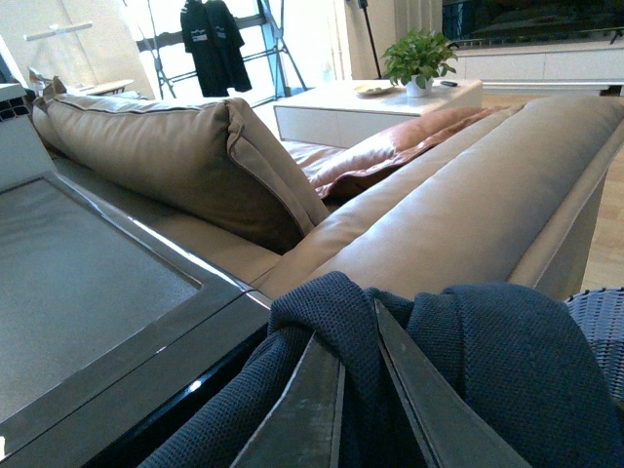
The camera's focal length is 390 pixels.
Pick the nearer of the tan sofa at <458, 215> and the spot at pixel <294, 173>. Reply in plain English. Should be the tan sofa at <458, 215>.
